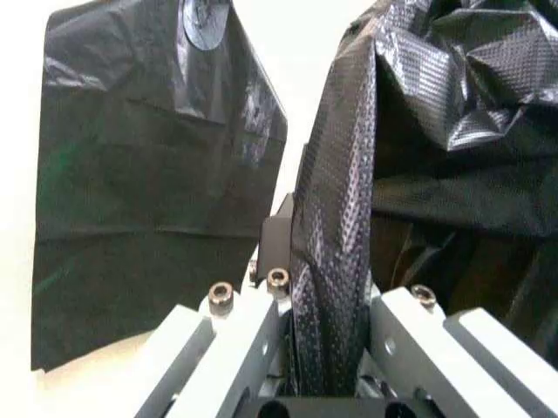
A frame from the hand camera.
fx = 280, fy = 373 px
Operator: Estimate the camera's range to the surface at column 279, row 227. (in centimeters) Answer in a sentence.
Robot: The estimated depth of the surface at column 279, row 227 from the camera is 11.9 cm.
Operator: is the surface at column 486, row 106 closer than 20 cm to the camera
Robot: Yes
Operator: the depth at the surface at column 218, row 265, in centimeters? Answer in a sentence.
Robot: From the viewpoint of this photo, the surface at column 218, row 265 is 44.0 cm away.
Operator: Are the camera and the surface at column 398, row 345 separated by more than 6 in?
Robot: No
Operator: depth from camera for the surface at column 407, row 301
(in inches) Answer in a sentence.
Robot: The distance from the camera to the surface at column 407, row 301 is 3.1 in.
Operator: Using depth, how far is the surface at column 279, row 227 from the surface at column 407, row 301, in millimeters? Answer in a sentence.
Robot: The 3D distance between the surface at column 279, row 227 and the surface at column 407, row 301 comes to 56 mm.
